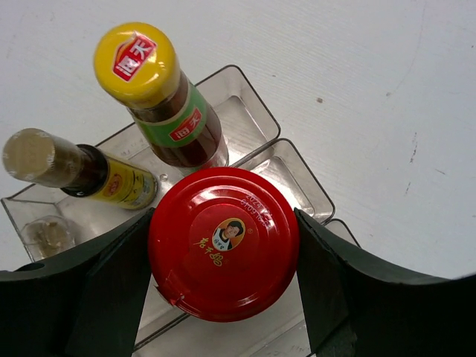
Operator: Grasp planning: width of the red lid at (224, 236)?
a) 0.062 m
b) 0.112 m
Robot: a)
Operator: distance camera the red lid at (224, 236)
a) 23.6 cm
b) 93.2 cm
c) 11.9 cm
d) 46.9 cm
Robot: c)
